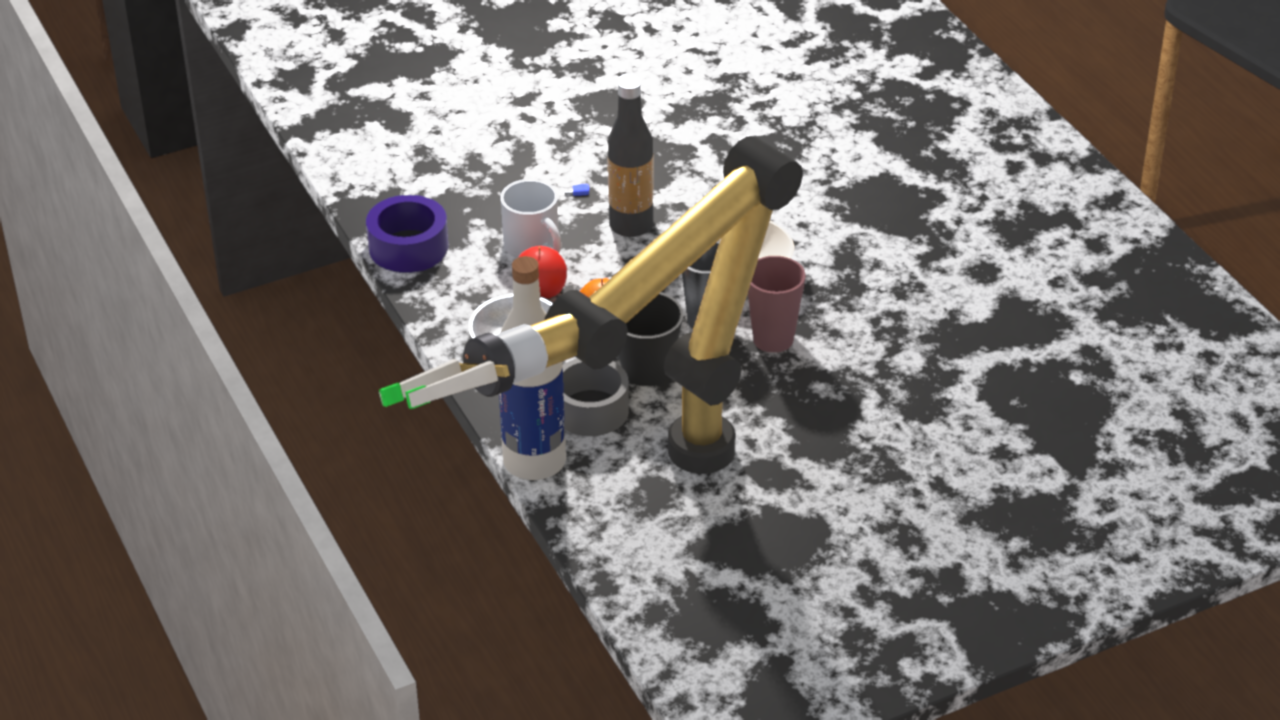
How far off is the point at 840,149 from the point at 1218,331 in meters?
0.601

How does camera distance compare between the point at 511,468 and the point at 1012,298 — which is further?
the point at 1012,298

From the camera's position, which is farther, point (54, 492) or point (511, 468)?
point (54, 492)

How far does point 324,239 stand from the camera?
425.2 centimetres

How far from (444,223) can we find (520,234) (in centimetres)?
10.1

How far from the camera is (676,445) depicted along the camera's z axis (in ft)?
9.912

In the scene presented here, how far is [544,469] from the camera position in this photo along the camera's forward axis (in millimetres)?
3019

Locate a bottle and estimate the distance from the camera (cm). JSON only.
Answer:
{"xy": [532, 397], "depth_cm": 293.9}

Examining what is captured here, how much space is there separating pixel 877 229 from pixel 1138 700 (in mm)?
773

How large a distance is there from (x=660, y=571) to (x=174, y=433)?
615 millimetres

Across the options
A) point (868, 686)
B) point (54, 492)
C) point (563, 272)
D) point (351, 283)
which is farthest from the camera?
point (351, 283)

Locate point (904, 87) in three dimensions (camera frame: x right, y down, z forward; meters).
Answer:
(0.378, -0.390, 3.627)

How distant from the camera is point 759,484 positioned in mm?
3019

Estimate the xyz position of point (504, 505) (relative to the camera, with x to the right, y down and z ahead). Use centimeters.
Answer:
(-20.6, 22.1, 385.2)

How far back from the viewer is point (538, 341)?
8.743 feet

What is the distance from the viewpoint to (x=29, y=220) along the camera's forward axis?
11.986 feet

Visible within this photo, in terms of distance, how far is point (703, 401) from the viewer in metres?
2.972

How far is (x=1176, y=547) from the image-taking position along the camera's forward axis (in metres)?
2.935
